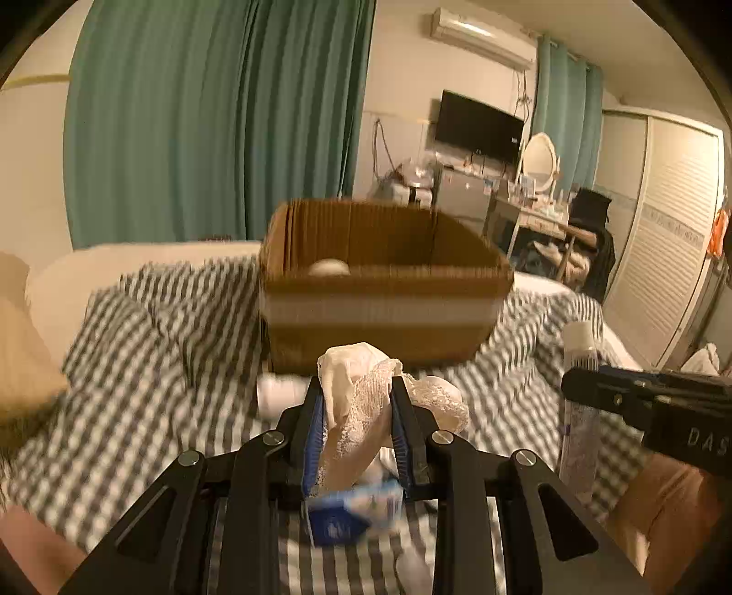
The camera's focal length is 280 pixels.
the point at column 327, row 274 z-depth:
23 cm
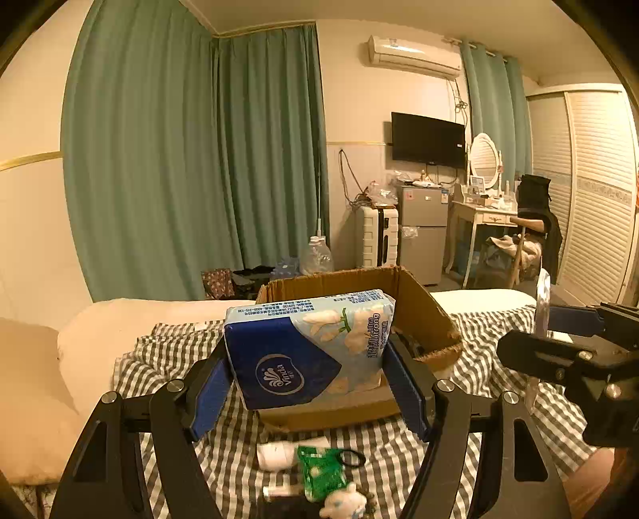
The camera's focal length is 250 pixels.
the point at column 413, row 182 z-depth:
166 cm
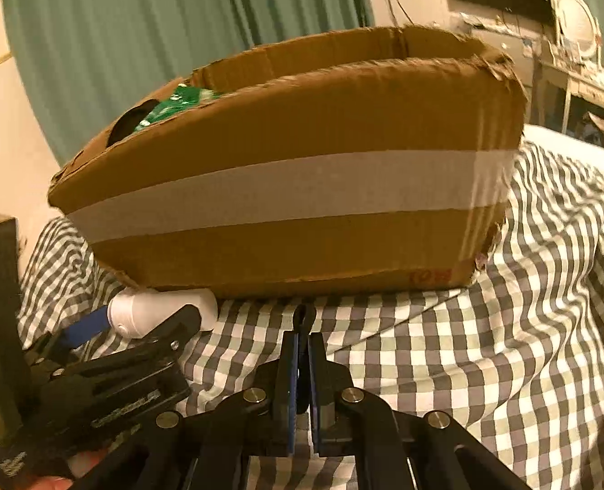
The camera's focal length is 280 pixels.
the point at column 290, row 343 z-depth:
11 cm
